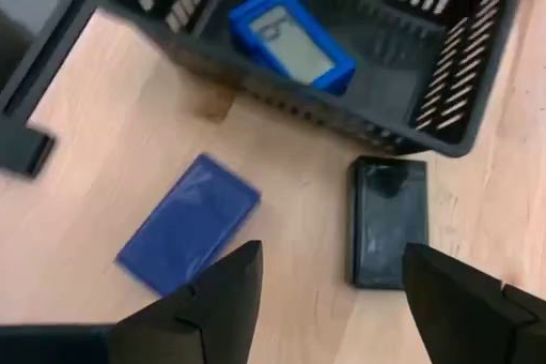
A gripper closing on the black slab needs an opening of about 3.7 centimetres.
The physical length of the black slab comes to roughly 6.1 centimetres.
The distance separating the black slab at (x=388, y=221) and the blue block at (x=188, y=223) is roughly 9.0 centimetres.
